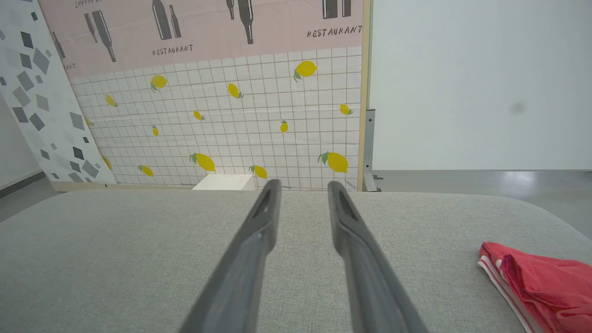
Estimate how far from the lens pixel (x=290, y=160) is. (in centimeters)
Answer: Roughly 96 centimeters
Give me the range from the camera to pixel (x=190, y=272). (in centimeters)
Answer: Roughly 28 centimeters
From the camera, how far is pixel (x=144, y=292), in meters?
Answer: Roughly 0.25 meters
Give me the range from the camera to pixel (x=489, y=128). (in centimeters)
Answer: Roughly 92 centimeters
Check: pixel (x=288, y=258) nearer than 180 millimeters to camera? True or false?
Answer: False
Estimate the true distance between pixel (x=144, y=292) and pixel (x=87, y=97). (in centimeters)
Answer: Roughly 118 centimeters
